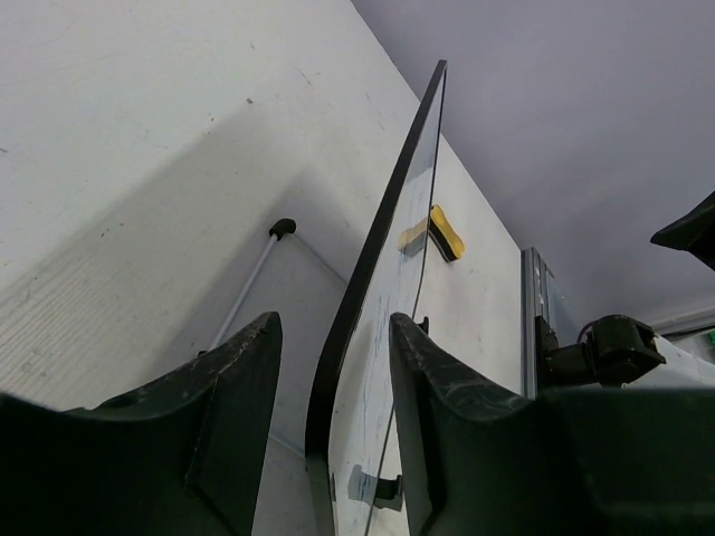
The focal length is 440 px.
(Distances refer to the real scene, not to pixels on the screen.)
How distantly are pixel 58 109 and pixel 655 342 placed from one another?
2.337 ft

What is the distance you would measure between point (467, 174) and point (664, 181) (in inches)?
12.97

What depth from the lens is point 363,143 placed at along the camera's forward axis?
0.513m

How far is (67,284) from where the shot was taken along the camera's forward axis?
21.4cm

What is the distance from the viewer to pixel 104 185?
248 millimetres

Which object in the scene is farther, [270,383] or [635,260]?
[635,260]

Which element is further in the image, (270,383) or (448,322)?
(448,322)

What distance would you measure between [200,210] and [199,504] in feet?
0.797

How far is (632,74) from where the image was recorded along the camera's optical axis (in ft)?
2.154

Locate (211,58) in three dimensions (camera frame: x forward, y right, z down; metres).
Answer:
(0.364, -0.115, -0.179)

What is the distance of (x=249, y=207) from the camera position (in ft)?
1.083

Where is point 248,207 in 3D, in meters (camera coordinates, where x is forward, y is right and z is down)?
(0.329, -0.075, -0.049)

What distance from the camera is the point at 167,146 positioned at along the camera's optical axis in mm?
293

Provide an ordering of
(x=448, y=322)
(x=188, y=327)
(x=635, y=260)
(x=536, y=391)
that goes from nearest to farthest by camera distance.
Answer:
(x=188, y=327) → (x=448, y=322) → (x=536, y=391) → (x=635, y=260)

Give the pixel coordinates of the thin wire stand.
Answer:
(247,285)

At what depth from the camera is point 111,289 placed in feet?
0.751

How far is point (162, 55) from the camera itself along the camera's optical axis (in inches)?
12.69

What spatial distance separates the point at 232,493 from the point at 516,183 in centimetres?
81.1
